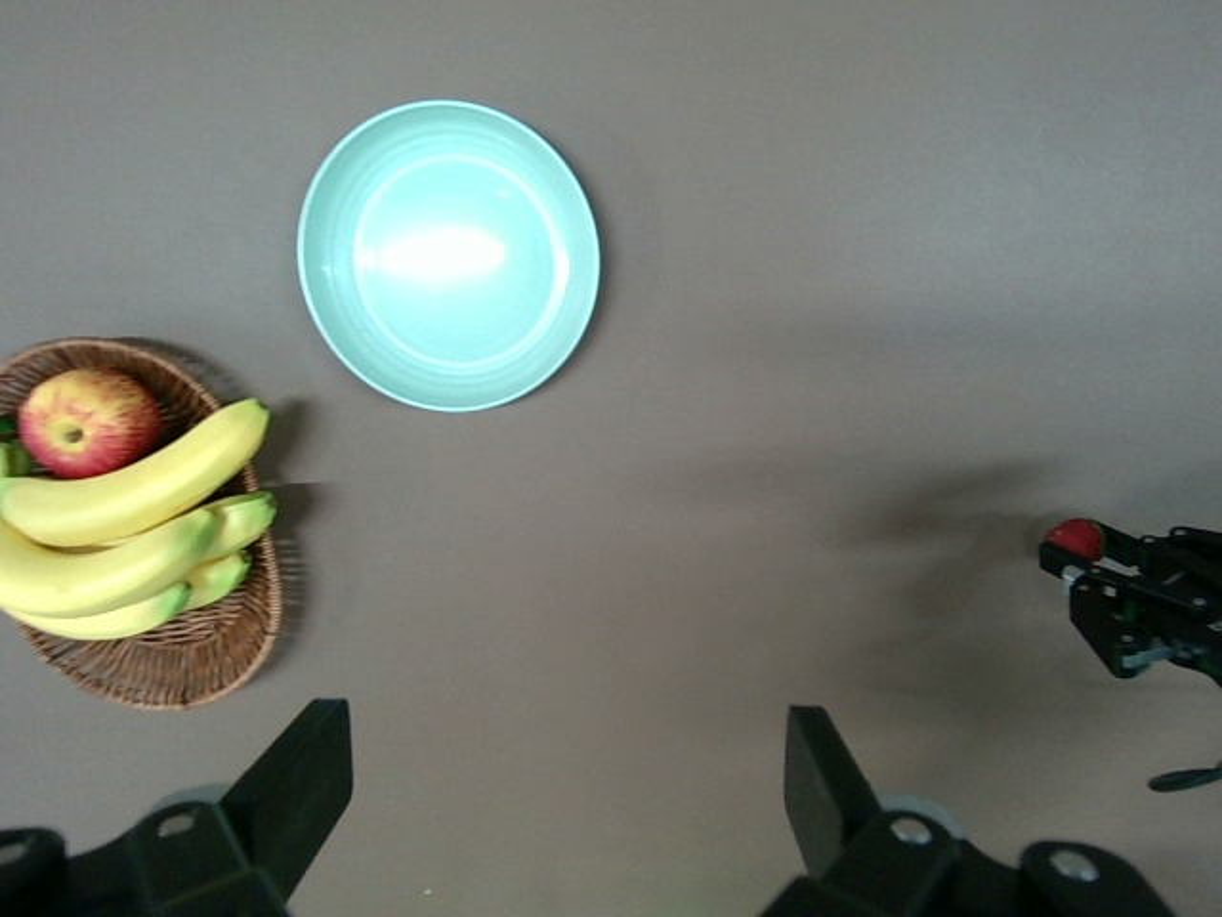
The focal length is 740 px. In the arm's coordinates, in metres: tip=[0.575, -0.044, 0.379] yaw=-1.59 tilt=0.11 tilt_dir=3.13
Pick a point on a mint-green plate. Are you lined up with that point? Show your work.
Mint-green plate: pixel (447, 237)
Going straight down, the gripper lands at: (602, 447)
Offset right in the picture ~ -0.101 m
Offset up in the picture ~ 0.148 m
Picture right, in the arm's axes = (cos(yaw), sin(yaw)) = (cos(-1.59), sin(-1.59)) = (-0.019, -1.000)
Picture up, in the arm's axes = (-sin(yaw), cos(yaw)) = (1.000, -0.019)
Move = offset right * picture right + offset up * picture up = -0.101 * (-0.019, -1.000) + 0.148 * (1.000, -0.019) = (0.150, 0.098) m
New position = tip + move = (0.575, -0.044) + (0.150, 0.098) = (0.725, 0.054) m
Length of the move = sqrt(0.150**2 + 0.098**2) = 0.179 m
Lined up (within 0.02 m)? 0.179 >= 0.02, so no
